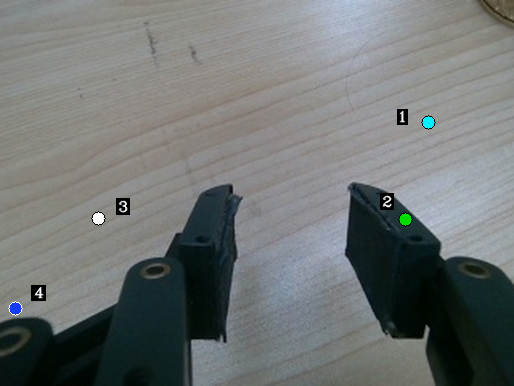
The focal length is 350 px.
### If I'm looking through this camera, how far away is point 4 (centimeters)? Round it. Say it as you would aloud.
thirteen centimetres

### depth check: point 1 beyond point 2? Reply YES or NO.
YES

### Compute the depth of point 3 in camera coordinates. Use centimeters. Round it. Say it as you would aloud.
fifteen centimetres

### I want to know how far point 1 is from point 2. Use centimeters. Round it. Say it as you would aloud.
ten centimetres

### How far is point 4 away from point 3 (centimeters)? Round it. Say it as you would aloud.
four centimetres

